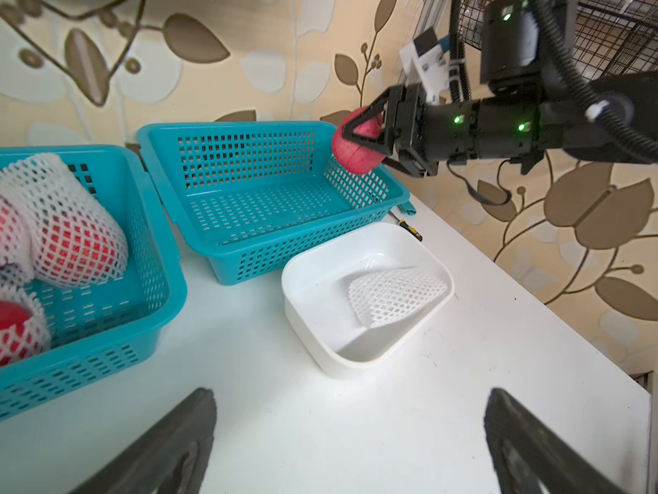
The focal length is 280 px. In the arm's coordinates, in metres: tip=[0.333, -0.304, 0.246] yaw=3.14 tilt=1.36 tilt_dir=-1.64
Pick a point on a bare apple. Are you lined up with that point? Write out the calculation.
Bare apple: pixel (355, 152)
Going straight down, the gripper lands: below the picture
Error right in the picture ≈ 0.017 m
Error up in the picture ≈ 0.285 m
Picture right, in the arm's axes = (cos(yaw), sin(yaw)) = (cos(3.14), sin(3.14)) = (-1.000, 0.002)
Picture up, in the arm's axes = (-sin(yaw), cos(yaw)) = (-0.002, -1.000)
Move = error right × picture right + error up × picture up = 0.017 × (-1.000, 0.002) + 0.285 × (-0.002, -1.000) = (-0.018, -0.285) m
New position = tip + move = (0.333, -0.304) + (-0.018, -0.285) = (0.315, -0.589) m
Distance to move = √((-0.018)² + (-0.285)²) = 0.286 m
Lined up (within 0.02 m)? 0.286 ≥ 0.02, so no
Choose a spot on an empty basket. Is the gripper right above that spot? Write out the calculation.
Empty basket: pixel (255, 248)
Going straight down, the gripper lands: below the picture
Error right in the picture ≈ -0.070 m
Error up in the picture ≈ 0.188 m
Picture right, in the arm's axes = (cos(yaw), sin(yaw)) = (cos(3.14), sin(3.14)) = (-1.000, 0.002)
Picture up, in the arm's axes = (-sin(yaw), cos(yaw)) = (-0.002, -1.000)
Move = error right × picture right + error up × picture up = -0.070 × (-1.000, 0.002) + 0.188 × (-0.002, -1.000) = (0.070, -0.188) m
New position = tip + move = (0.333, -0.304) + (0.070, -0.188) = (0.403, -0.492) m
Distance to move = √(0.070² + (-0.188)²) = 0.201 m
Lined up (within 0.02 m)? 0.201 ≥ 0.02, so no
